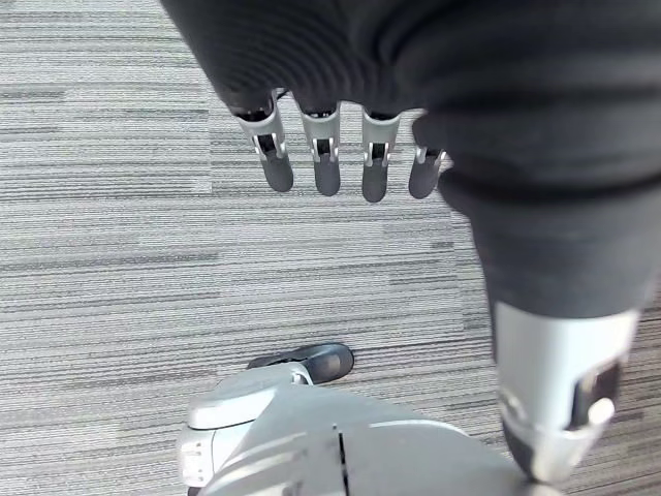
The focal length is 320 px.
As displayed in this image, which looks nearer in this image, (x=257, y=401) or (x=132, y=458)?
(x=257, y=401)

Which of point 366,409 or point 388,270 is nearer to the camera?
point 366,409

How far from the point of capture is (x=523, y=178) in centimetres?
4.4

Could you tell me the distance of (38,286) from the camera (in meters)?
0.524

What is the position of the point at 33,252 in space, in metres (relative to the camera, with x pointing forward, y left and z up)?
(0.531, 0.500, 0.024)

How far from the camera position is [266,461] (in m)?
0.132

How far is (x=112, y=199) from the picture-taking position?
1.830 ft

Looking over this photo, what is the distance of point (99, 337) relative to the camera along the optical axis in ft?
1.709

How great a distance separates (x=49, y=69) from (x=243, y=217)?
17.77 inches

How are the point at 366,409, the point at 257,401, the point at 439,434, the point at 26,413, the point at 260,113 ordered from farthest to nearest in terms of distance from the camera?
the point at 26,413 → the point at 257,401 → the point at 366,409 → the point at 439,434 → the point at 260,113

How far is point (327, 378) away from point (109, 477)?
370mm

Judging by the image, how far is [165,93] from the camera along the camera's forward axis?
1.959 feet

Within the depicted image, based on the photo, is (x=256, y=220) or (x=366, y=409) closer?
(x=366, y=409)

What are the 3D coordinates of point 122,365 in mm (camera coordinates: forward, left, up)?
(519, 344, -156)

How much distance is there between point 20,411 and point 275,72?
69.5cm

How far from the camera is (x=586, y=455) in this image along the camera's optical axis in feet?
2.074

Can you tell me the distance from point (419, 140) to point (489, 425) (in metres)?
0.683

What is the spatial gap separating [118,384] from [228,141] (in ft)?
1.477

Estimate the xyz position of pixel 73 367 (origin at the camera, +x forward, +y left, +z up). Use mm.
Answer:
(510, 416, -157)

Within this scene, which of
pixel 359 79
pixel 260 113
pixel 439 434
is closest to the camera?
pixel 359 79

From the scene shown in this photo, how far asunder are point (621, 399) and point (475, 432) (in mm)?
316

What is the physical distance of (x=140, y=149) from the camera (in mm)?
577

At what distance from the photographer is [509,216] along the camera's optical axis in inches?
1.85
